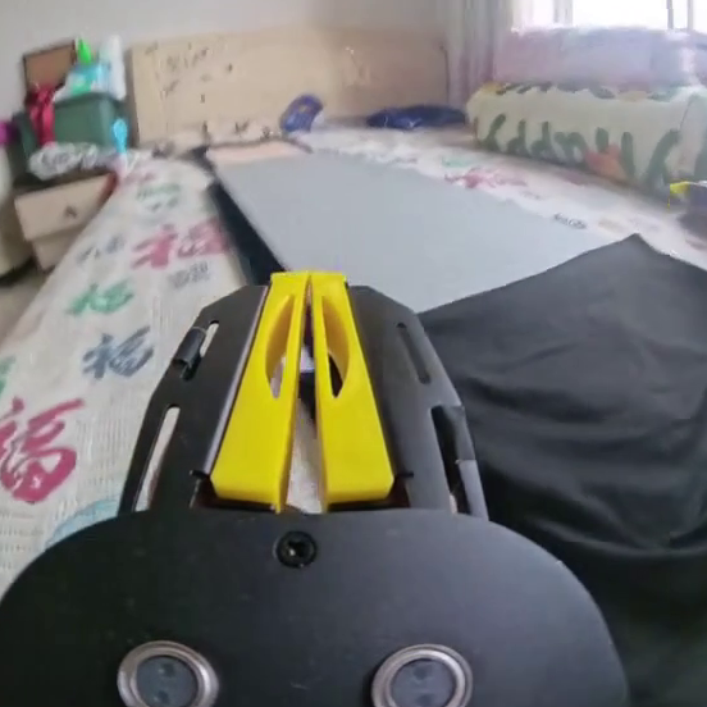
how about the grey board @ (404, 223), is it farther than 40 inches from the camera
no
